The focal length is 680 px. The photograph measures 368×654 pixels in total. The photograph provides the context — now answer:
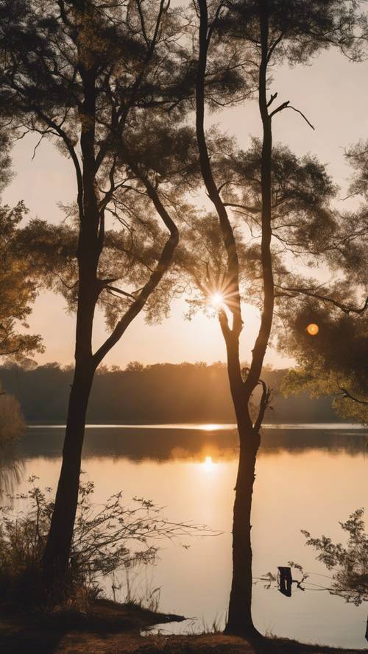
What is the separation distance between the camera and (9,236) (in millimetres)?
18609

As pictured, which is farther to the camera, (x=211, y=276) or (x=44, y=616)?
(x=211, y=276)

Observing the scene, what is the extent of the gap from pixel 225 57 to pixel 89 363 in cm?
600

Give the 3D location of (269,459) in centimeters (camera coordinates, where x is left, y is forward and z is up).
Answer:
(-635, 5047, -982)

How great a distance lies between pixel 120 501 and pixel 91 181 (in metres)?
18.1

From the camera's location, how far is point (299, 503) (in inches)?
1226

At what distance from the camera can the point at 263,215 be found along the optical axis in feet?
37.0

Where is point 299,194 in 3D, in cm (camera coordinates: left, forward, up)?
(-207, 1214, 236)

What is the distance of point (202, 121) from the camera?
448 inches

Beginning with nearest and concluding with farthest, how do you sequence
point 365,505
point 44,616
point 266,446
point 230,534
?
point 44,616 < point 230,534 < point 365,505 < point 266,446

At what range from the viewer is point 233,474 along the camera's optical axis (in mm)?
44688

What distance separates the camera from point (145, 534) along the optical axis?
39.7ft

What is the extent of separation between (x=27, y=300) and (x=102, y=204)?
8062mm

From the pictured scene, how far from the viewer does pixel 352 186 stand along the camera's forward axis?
46.4 ft

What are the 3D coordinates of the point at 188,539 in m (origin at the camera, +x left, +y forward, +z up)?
(-0.15, 25.67, -8.02)

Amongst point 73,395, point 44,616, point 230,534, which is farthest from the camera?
point 230,534

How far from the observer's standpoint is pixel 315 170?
39.5 feet

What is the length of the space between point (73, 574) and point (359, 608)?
880 centimetres

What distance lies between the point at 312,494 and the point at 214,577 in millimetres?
15537

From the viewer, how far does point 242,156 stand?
1234 cm

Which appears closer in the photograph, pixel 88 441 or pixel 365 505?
pixel 365 505

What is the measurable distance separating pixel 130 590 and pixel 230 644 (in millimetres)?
7716

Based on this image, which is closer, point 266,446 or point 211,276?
point 211,276
